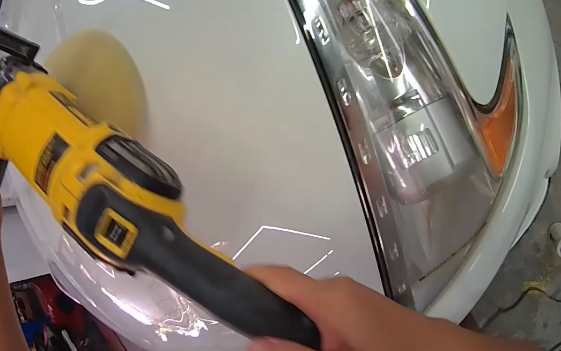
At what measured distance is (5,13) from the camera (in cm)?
68.5

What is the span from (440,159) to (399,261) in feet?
0.447

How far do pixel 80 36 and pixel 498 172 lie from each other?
1.687 ft

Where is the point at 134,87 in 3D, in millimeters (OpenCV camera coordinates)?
(-161, -96, 331)

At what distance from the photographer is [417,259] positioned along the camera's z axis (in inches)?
15.41

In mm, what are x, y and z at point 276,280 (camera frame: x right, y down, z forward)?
(-2, 66, 199)

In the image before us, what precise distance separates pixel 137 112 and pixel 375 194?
10.64 inches

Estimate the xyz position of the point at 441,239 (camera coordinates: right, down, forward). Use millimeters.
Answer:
(217, 88, 400)

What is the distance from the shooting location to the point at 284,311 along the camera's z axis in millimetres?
186

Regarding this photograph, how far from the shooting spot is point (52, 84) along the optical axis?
0.240 metres

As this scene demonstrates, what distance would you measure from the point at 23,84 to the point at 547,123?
1.933 ft

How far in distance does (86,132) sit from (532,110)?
450 mm

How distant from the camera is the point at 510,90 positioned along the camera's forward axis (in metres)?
0.271

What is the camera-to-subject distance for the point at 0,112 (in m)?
0.204

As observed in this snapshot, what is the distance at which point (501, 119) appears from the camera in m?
0.282

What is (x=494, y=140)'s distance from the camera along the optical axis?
291 millimetres

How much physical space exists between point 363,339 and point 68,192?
0.202 m

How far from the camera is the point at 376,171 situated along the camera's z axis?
0.311m
